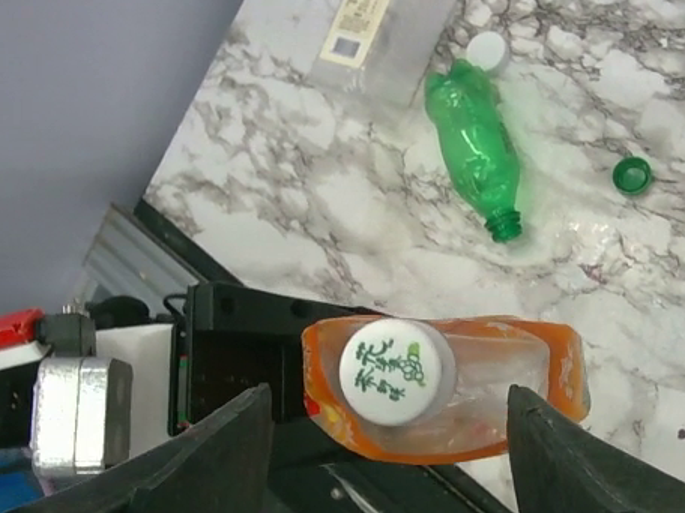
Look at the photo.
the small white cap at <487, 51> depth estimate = 0.543 meters.
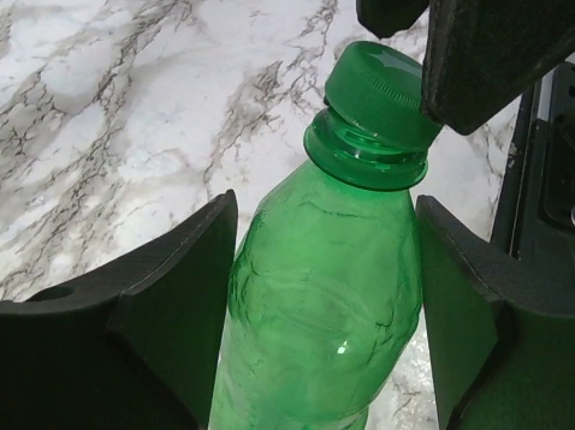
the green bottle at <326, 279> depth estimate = 0.118 meters.
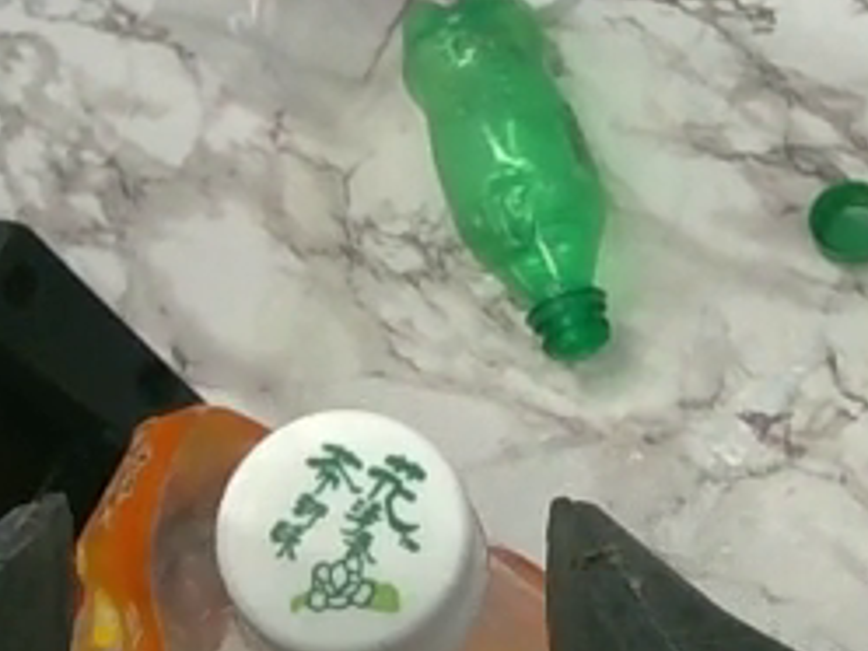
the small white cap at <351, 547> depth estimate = 0.151 meters.
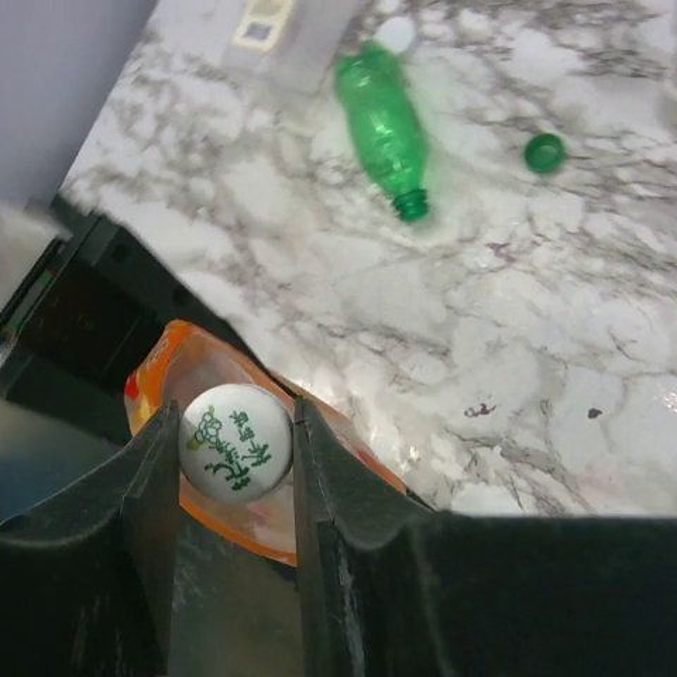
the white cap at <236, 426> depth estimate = 0.130 meters.
